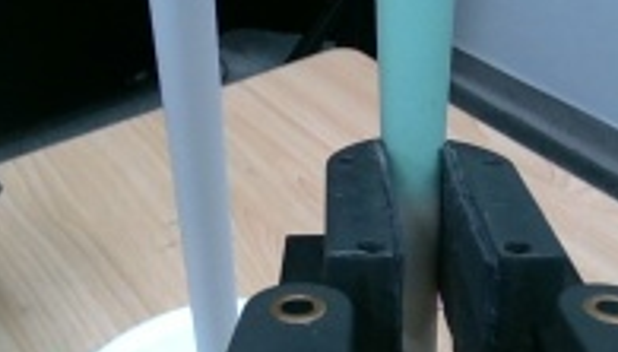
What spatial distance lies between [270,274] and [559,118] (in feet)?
4.414

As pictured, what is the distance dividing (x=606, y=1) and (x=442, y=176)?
1496 mm

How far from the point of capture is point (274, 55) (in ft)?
5.950

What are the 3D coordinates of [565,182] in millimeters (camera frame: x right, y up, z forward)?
(208, -5, 545)

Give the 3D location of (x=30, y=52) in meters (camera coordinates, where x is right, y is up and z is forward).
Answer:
(-0.607, 0.272, 1.538)

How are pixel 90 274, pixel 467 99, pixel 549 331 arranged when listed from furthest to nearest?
pixel 467 99, pixel 90 274, pixel 549 331

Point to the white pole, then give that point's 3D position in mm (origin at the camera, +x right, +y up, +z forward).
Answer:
(182, 61), at (-38, 35, 210)

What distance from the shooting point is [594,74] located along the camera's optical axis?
1513mm

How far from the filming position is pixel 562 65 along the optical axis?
157.1cm

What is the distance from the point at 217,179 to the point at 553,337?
0.582 feet

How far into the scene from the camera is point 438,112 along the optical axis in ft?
0.310

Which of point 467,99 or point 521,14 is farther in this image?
point 467,99

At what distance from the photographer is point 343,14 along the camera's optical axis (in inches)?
60.26

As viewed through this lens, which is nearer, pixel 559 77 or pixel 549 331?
pixel 549 331

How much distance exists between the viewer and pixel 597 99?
5.021 ft

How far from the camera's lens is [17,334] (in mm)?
428

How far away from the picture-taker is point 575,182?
1.787ft

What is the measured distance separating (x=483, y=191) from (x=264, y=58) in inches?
68.71
